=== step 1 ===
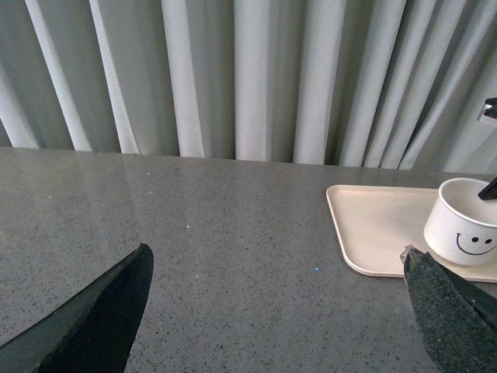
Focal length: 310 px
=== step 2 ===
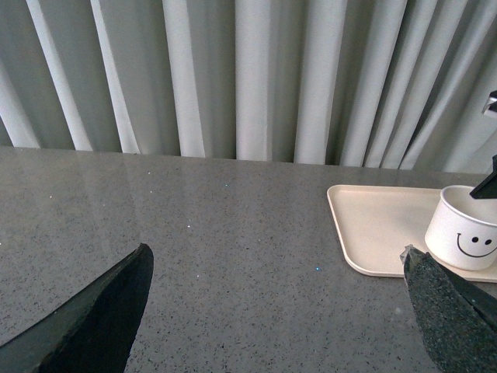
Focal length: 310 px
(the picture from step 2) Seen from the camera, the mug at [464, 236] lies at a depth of 38.0 centimeters.
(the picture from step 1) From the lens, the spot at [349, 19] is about 53.9 centimeters away.
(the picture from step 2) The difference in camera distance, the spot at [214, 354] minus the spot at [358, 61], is -26.7 centimeters.
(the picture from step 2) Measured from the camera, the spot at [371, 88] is 57.8 centimeters away.
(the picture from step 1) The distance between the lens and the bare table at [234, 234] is 47.6 centimeters.
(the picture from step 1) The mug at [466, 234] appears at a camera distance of 37.8 centimeters.
